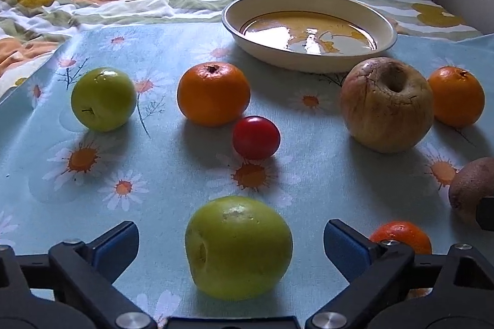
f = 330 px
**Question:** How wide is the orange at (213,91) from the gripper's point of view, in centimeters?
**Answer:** 5.6

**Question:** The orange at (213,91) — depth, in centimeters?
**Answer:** 24.1

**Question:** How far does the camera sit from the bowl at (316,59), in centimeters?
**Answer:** 28.0

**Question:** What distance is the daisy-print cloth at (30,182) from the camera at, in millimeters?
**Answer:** 228

